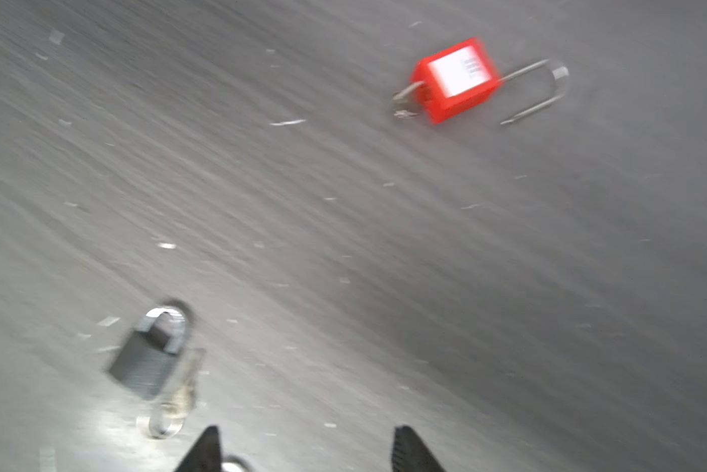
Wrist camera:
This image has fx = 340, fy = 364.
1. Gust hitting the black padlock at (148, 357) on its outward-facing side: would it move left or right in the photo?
Right.
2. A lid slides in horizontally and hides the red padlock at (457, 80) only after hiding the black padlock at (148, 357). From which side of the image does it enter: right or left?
Left.
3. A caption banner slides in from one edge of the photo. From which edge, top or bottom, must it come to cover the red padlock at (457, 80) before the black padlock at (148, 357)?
Top.
